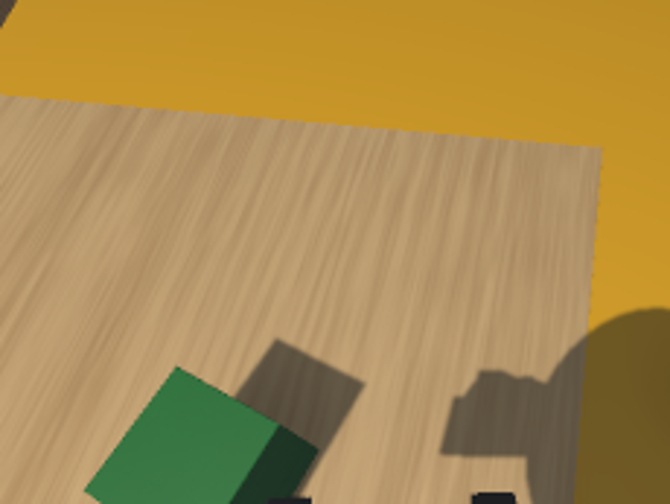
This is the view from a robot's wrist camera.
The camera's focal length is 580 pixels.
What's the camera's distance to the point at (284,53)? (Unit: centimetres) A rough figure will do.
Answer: roughly 35 cm
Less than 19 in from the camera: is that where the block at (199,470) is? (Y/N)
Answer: Y
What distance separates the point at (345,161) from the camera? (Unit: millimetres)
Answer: roughly 297 mm
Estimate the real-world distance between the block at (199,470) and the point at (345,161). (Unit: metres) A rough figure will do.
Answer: roughly 0.16 m
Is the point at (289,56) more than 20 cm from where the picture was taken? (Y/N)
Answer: Y
